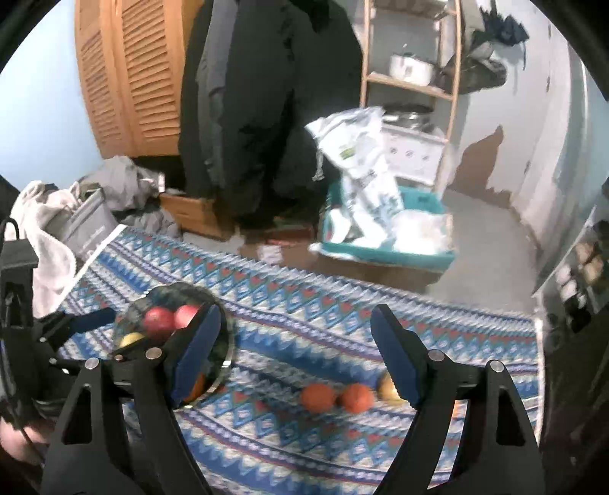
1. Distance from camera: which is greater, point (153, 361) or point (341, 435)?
Point (341, 435).
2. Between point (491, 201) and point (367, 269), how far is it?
1.54 metres.
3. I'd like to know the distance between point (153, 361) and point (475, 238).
1.45 metres.
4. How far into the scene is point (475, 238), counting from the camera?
1.04 metres.
